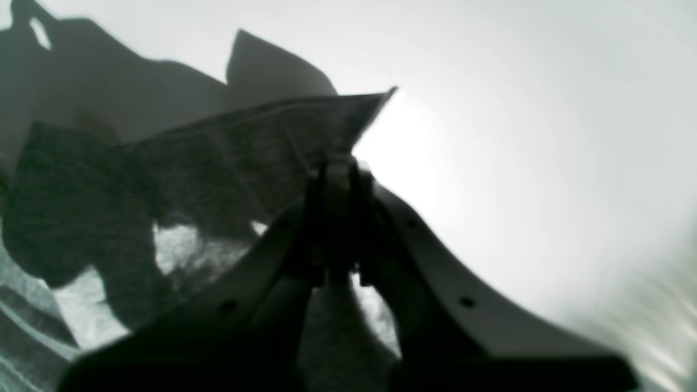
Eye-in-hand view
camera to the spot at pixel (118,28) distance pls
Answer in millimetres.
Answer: Approx. 155 millimetres.
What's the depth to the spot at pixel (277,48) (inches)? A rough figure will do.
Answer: Approx. 6 inches.
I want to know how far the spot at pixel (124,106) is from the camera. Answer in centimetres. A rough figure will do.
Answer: Approx. 15 centimetres.
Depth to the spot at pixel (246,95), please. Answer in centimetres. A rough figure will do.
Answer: Approx. 16 centimetres.
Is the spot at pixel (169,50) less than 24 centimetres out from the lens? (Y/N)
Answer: Y.
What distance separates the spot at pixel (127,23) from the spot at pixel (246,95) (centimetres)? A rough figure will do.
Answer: Approx. 7 centimetres.
